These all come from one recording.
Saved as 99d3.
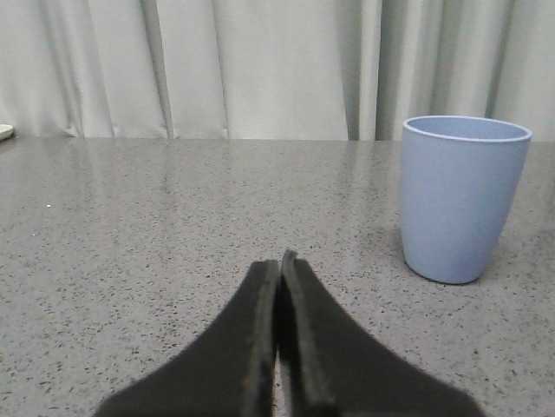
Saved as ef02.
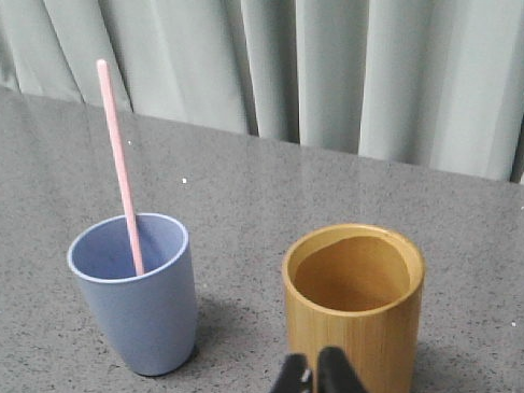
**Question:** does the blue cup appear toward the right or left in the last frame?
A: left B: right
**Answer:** A

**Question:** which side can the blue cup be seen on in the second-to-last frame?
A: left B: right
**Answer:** B

